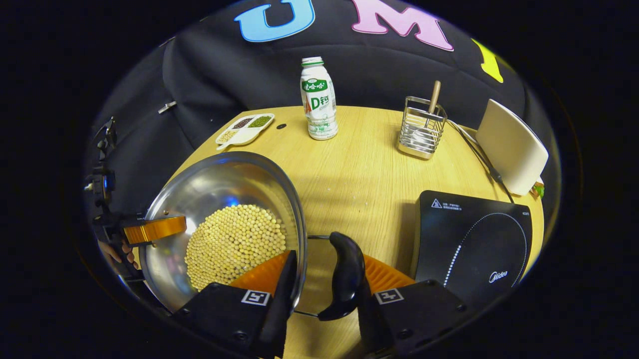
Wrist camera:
Is point column 314, row 111 nearer to the camera than point column 256, row 241, or the other way round?
point column 256, row 241
Say the depth of point column 321, row 216. Report lengths in meters. No need to be exact.
0.22
What's the camera depth reading for point column 234, row 202, in meters? No need to be exact.
0.22
need distance point column 314, row 111 to point column 304, row 256
Report lengths in meters. No need to be exact.
0.28
